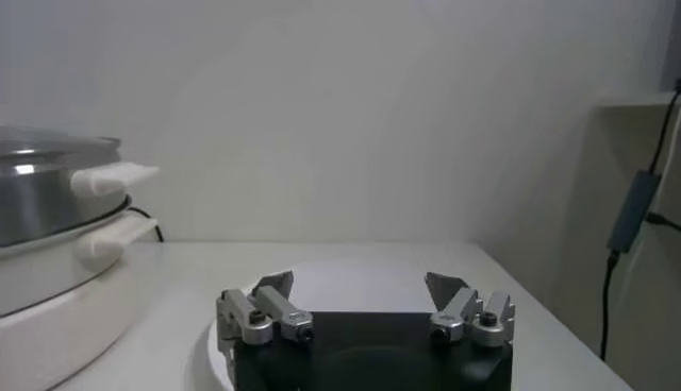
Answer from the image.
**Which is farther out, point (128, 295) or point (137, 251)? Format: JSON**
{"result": "point (137, 251)"}

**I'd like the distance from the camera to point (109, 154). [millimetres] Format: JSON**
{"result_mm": 351}

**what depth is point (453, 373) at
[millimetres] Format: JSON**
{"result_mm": 121}

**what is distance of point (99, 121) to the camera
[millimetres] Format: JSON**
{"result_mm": 648}

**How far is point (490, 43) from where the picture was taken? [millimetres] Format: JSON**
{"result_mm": 595}

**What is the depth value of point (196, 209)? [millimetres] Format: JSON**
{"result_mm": 675}

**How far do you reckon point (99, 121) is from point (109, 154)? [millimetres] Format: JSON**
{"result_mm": 382}

